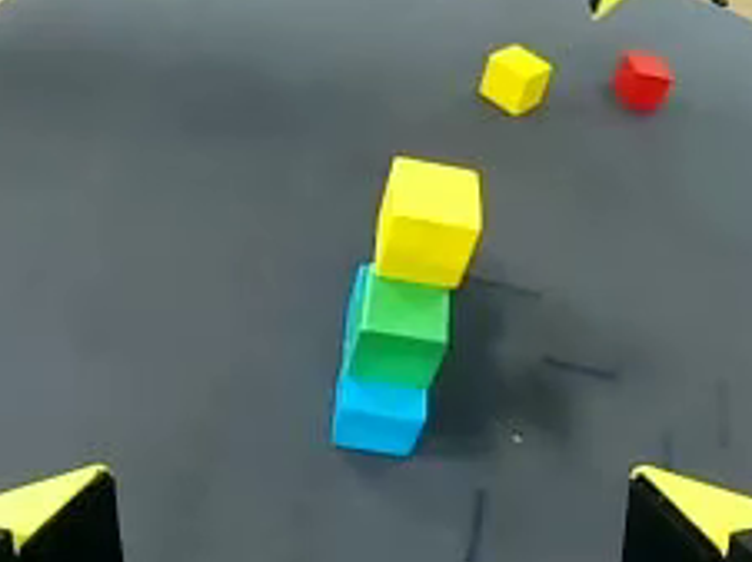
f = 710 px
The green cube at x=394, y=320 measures 3.3 cm across.
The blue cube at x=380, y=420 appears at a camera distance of 24.5 cm.
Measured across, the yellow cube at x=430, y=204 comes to 3.2 cm.
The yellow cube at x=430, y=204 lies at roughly 23.1 cm from the camera.
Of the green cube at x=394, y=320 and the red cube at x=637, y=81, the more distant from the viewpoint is the red cube.
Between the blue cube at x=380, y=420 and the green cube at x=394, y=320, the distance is 4.0 cm.
